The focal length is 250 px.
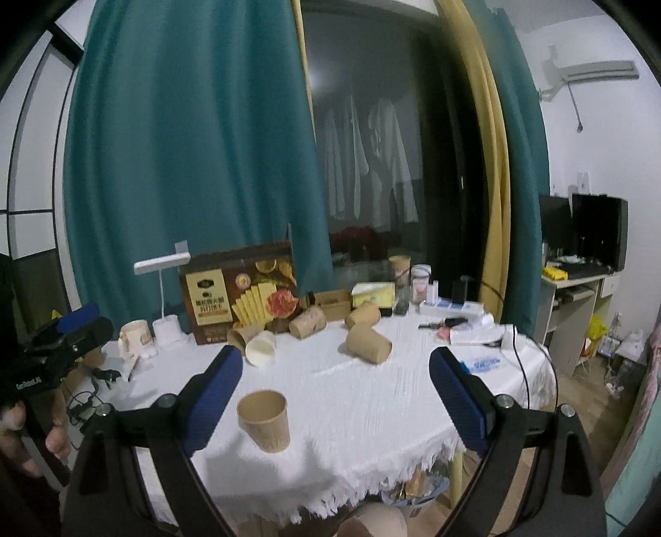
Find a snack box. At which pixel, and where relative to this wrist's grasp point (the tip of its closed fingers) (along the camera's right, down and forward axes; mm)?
(240,291), offset (-256, 5, 526)

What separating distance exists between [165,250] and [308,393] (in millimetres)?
610

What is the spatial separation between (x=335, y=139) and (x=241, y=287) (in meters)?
0.960

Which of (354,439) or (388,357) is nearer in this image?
(354,439)

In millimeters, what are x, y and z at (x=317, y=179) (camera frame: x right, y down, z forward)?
(-48, -280, 697)

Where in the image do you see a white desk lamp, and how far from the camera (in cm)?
(168,332), 64.0 cm

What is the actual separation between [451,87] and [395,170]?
1.982ft

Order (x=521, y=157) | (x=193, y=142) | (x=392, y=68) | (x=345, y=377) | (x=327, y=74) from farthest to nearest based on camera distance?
1. (x=392, y=68)
2. (x=327, y=74)
3. (x=521, y=157)
4. (x=193, y=142)
5. (x=345, y=377)

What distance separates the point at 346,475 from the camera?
26.9cm

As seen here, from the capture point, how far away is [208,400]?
0.075 m

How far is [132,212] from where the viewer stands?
0.588 m

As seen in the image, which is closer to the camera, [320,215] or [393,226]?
[320,215]

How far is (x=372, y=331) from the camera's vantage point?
53.6 cm

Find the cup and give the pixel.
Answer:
(265, 419)

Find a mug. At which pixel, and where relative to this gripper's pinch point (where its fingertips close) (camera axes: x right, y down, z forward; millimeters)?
(134,337), offset (-593, 144, 435)

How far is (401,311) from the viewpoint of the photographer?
2.418ft

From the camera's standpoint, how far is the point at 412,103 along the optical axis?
1.220 m

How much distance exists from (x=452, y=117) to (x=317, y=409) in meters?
1.333

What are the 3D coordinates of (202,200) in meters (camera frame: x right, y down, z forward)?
(-0.397, -0.231, 0.667)

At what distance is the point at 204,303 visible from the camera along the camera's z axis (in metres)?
0.636

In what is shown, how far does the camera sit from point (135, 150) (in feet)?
1.750
